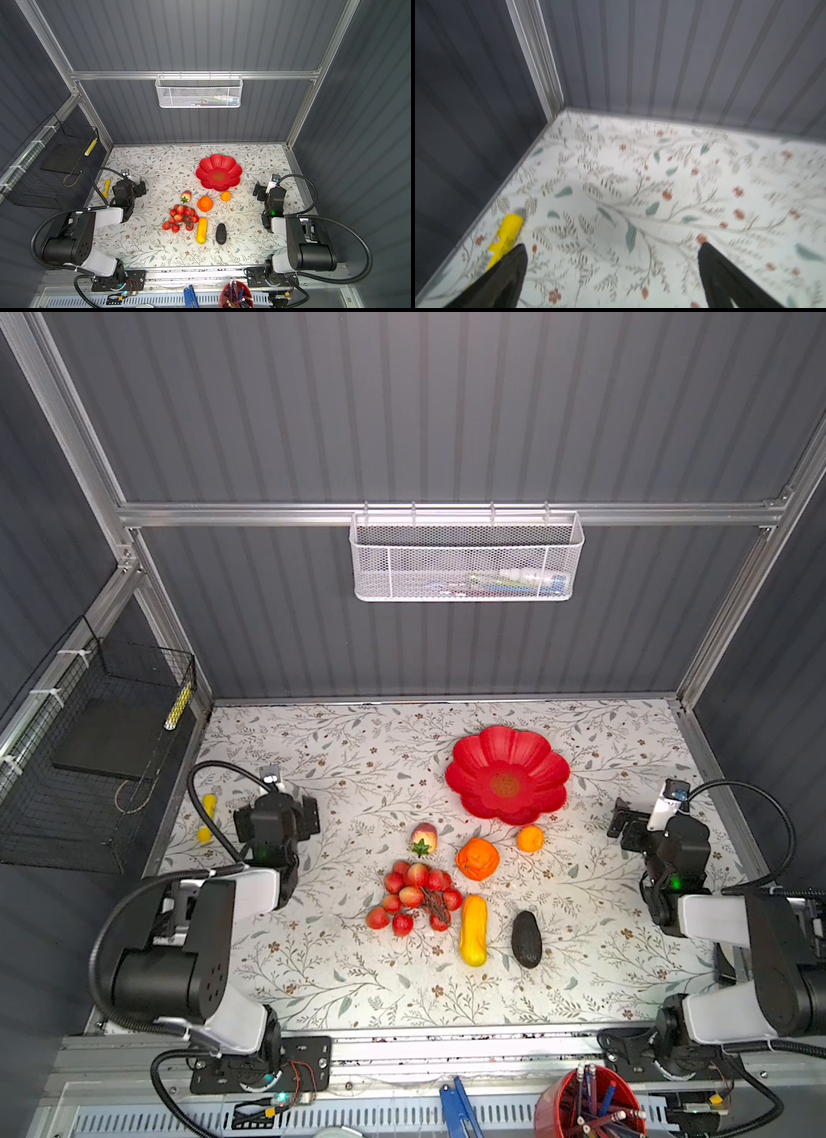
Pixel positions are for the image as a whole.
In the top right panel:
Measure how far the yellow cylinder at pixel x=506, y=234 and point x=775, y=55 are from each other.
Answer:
Roughly 51.5 cm.
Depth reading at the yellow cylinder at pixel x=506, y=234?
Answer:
Roughly 22.7 cm.
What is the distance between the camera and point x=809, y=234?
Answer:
Roughly 25.4 cm.
